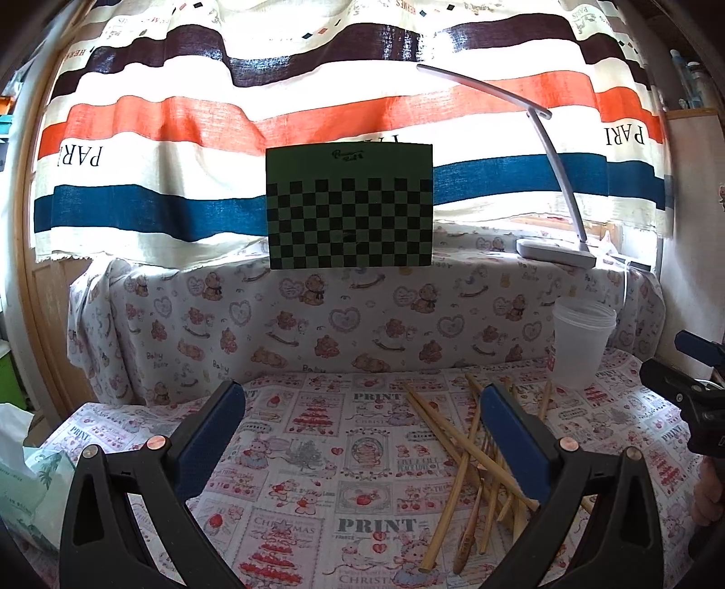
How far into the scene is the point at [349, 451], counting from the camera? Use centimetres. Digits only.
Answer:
22.2
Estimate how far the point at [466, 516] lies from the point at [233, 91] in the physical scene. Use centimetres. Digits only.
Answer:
51.4
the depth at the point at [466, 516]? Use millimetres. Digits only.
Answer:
145
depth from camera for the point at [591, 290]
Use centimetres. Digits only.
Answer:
32.2
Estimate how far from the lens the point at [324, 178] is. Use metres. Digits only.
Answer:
0.258
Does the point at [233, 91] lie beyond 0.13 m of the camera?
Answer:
yes
